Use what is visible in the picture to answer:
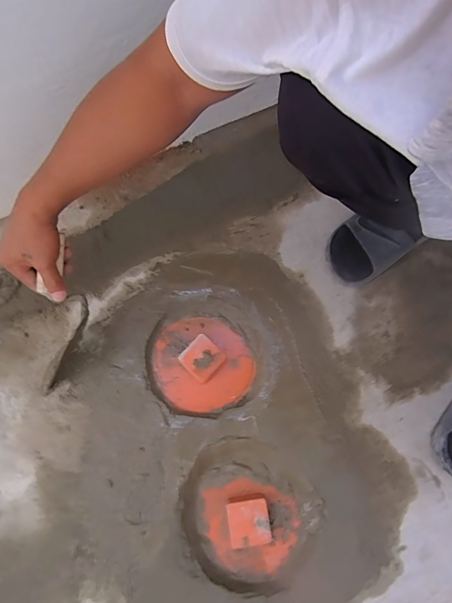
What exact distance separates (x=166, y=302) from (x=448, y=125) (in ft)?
1.507

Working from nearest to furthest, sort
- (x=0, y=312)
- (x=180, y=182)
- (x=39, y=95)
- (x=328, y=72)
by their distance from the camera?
1. (x=328, y=72)
2. (x=39, y=95)
3. (x=0, y=312)
4. (x=180, y=182)

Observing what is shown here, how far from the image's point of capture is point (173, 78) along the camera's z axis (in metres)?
0.342

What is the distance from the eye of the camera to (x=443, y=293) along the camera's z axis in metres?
0.604

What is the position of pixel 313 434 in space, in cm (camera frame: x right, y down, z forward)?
(13.3, 20.2, 52.1)

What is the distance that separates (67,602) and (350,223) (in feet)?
2.276

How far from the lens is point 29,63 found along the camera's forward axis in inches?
16.36

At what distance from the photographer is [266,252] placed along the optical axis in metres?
0.608

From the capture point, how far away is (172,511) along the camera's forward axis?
19.34 inches

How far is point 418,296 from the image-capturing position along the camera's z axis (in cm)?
60.1

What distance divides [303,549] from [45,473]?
0.390m

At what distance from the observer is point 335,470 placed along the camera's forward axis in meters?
0.508

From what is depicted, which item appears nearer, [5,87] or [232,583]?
[5,87]

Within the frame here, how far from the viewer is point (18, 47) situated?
1.301ft

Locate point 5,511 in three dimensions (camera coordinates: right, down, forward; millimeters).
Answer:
(-313, 298, 487)

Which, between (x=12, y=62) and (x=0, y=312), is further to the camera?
(x=0, y=312)

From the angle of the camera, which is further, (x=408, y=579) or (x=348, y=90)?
(x=408, y=579)

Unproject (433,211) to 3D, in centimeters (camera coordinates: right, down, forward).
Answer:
(15.4, -6.7, 25.5)

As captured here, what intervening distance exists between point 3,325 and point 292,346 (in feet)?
1.544

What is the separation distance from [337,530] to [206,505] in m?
0.189

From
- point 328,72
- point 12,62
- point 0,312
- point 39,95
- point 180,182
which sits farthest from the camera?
point 180,182

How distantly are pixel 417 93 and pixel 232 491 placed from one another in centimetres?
53.2

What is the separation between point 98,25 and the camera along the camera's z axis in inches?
16.39
